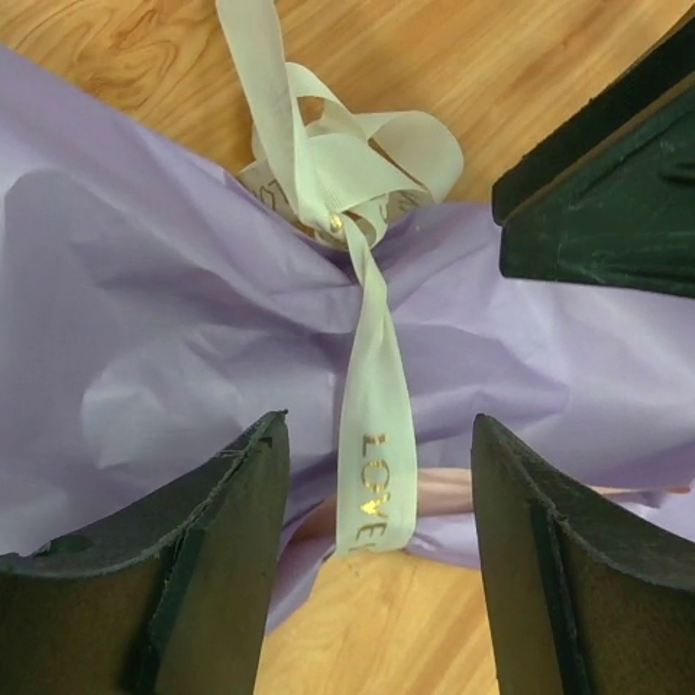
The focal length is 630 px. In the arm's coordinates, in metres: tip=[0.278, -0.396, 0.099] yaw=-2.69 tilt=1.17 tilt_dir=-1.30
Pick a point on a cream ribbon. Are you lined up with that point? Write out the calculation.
Cream ribbon: pixel (339, 187)
Going straight down, the gripper lands at: (330, 438)
Gap right in the image ≈ -0.001 m
Gap up in the image ≈ 0.076 m
Image right, in the arm's axes = (cos(yaw), sin(yaw)) = (cos(-2.69), sin(-2.69)) = (-0.900, -0.436)
Image up, in the arm's axes = (-sin(yaw), cos(yaw)) = (0.436, -0.900)
Move = gap right × image right + gap up × image up = -0.001 × (-0.900, -0.436) + 0.076 × (0.436, -0.900) = (0.034, -0.068) m
Goal = tip + move = (0.278, -0.396) + (0.034, -0.068) = (0.312, -0.464) m
Distance to move = √(0.034² + (-0.068)²) = 0.076 m
Lined up (within 0.02 m)? 0.076 ≥ 0.02, so no
